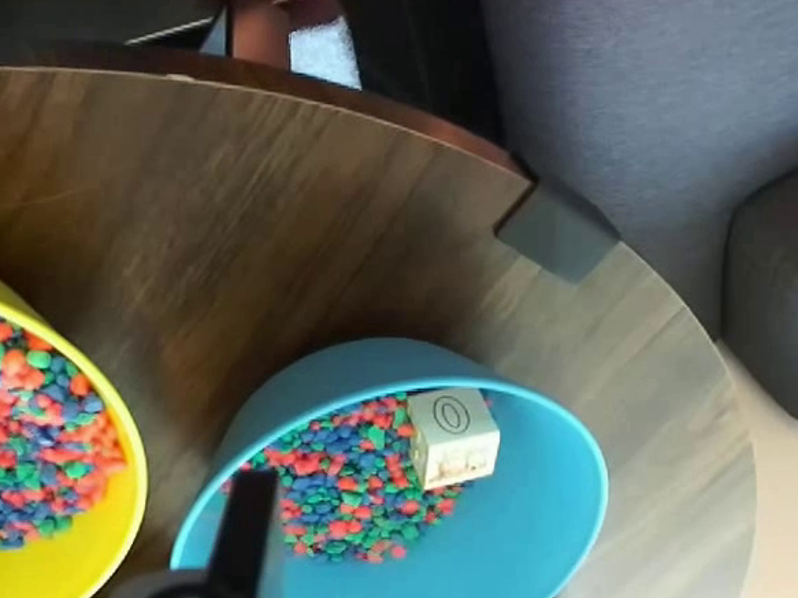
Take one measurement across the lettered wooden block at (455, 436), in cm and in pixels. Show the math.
Real size ≈ 3.4 cm
Edge pixels: (414, 442), (498, 430)
Size in the image = √((498 − 414)² + (442 − 430)²) = 85 px
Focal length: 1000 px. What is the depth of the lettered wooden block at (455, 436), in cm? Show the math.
Depth = focal length × real size / size in the image = 1000 × 3.4 / 85 = 40.0 cm
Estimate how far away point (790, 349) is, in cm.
126.9
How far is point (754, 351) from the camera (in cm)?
137.4
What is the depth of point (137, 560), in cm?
45.2
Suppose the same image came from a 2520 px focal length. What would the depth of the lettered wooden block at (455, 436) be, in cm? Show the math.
Depth = focal length × real size / size in the image = 2520 × 3.4 / 85 = 100.8 cm
